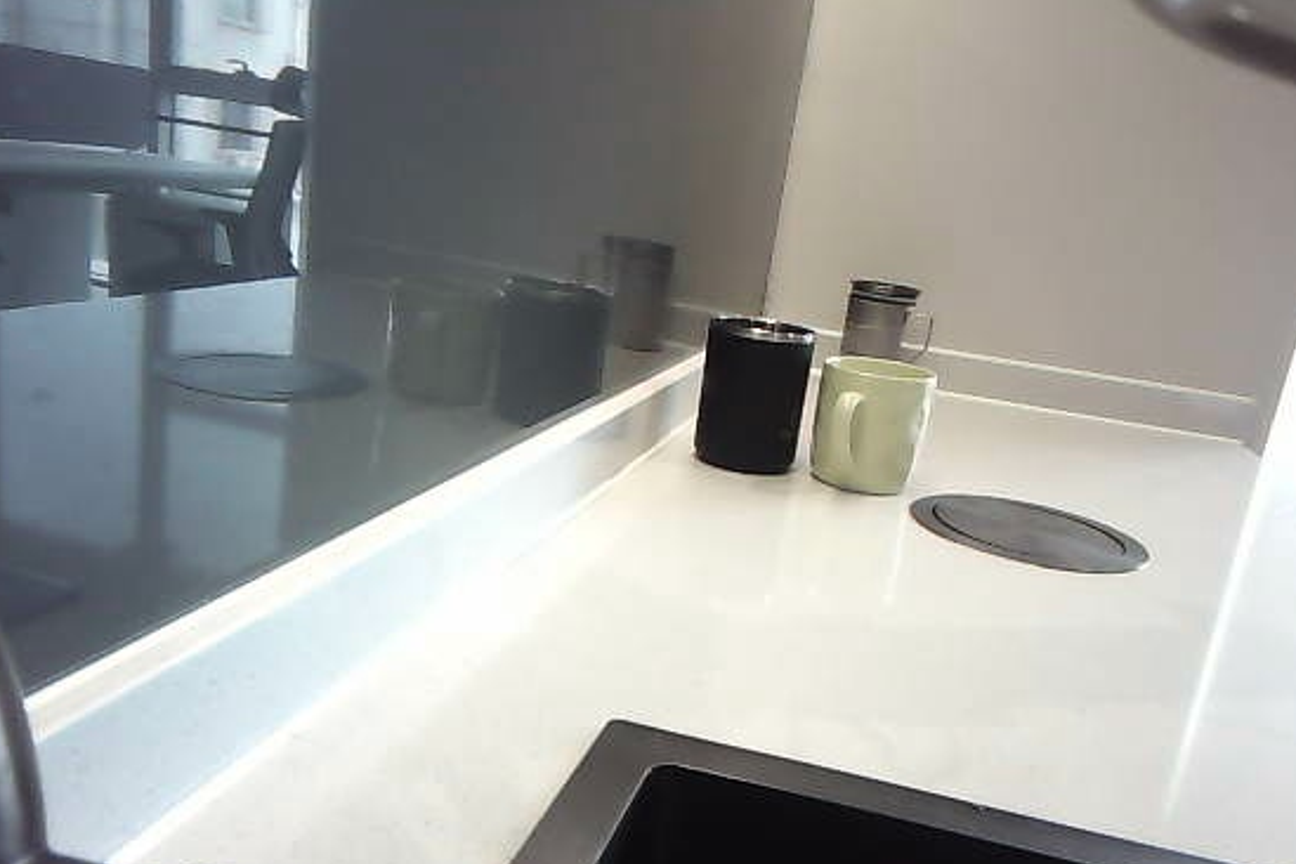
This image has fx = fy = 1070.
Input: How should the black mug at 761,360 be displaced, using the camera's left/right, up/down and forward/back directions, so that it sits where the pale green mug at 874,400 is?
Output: Right by 8.2 cm / down by 3.2 cm / back by 1.9 cm
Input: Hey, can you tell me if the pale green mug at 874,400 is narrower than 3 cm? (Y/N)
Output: N
